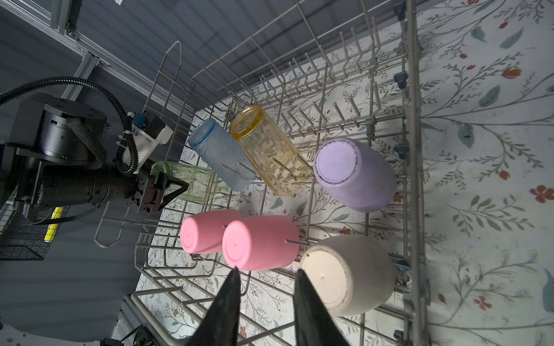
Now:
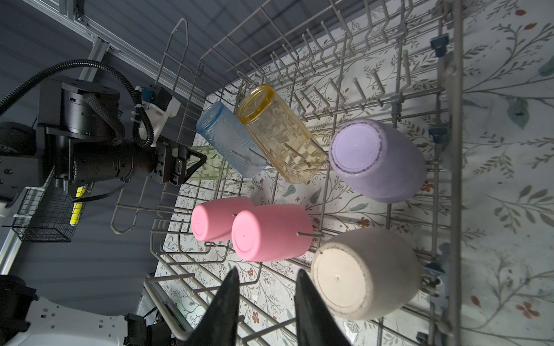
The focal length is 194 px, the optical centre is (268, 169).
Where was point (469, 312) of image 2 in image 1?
[437, 309]
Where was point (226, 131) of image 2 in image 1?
[217, 145]
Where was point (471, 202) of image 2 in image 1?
[434, 210]
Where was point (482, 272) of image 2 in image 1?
[446, 272]
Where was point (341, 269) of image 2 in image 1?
[325, 269]
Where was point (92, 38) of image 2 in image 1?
[82, 52]
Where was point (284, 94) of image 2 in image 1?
[271, 113]
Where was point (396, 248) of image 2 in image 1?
[373, 251]
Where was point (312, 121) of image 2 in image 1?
[298, 139]
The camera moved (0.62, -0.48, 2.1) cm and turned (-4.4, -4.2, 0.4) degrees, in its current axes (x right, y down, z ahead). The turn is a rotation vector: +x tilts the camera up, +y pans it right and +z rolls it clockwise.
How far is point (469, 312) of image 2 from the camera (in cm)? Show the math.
In image 1: (437, 309)
Lens distortion: small, but non-square pixels can throw off triangulation
Depth by eye ≈ 19.8 cm
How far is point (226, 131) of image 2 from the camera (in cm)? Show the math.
In image 1: (217, 145)
Lens distortion: small
Without the rotation = (217, 145) rotated by (4.4, 4.2, -0.4) degrees = (231, 131)
Disparity in x = 231 - 226 = 5 px, too small to triangulate
Depth by eye ≈ 34.2 cm
